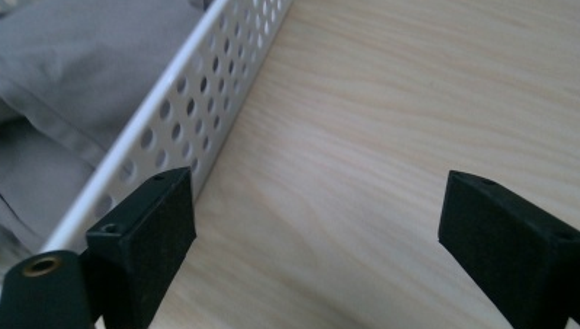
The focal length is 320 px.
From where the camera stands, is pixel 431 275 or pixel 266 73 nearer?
pixel 431 275

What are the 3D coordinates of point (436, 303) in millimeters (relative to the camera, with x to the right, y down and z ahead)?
(71, 67, 154)

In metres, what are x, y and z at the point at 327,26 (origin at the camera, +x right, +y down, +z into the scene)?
(0.031, -0.113, 0.259)

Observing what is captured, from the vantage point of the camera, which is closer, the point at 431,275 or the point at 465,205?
the point at 465,205

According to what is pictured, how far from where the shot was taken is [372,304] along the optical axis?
154 millimetres

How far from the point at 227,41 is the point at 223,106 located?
1.48 inches

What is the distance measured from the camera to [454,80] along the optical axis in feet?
0.734

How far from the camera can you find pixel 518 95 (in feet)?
0.704

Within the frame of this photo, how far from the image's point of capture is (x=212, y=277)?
0.164 m

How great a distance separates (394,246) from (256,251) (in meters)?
0.073

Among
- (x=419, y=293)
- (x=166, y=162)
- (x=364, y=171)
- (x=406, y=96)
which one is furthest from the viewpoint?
(x=406, y=96)

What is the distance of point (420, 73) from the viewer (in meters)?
0.228

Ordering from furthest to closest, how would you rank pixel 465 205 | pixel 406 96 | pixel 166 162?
pixel 406 96, pixel 166 162, pixel 465 205

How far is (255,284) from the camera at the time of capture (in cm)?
16.1

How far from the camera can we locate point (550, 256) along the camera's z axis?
0.205 feet

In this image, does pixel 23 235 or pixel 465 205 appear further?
pixel 23 235

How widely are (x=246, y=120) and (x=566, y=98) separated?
0.703ft

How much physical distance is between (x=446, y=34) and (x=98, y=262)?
0.276 meters

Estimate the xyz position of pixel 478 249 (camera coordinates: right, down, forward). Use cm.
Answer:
(4.9, 2.2, 8.2)

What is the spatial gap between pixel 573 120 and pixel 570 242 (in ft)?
0.640

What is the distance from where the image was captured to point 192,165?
16.9 cm

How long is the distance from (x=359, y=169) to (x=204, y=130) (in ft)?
0.307

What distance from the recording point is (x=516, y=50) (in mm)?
236
